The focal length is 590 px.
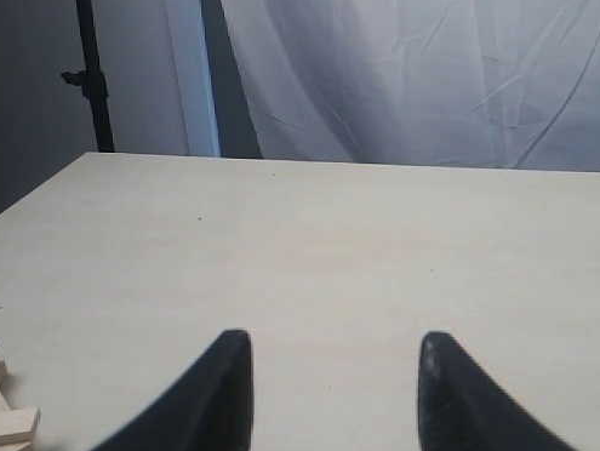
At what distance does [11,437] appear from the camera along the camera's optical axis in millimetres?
321

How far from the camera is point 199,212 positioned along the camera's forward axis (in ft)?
1.957

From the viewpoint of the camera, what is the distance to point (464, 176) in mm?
644

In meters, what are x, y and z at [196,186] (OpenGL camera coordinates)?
(-0.112, 0.043, -0.655)

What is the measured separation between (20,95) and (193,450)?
3.467ft

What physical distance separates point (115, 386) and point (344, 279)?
18.7cm

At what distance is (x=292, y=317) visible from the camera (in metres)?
0.442

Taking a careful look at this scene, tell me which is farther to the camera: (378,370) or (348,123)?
(348,123)

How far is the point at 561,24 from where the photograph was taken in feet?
2.310

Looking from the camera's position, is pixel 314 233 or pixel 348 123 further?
pixel 348 123

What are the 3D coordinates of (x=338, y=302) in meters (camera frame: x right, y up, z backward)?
(0.030, -0.059, -0.454)

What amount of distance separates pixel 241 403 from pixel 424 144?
2.517ft

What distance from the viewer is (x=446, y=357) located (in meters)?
0.103

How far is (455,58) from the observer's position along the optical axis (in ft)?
2.497

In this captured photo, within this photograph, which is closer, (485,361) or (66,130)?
(485,361)

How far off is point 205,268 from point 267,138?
48.5cm

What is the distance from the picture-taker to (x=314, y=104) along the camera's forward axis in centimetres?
89.6

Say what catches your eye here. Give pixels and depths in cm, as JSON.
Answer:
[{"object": "dark stand", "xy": [92, 70], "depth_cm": 83.5}]
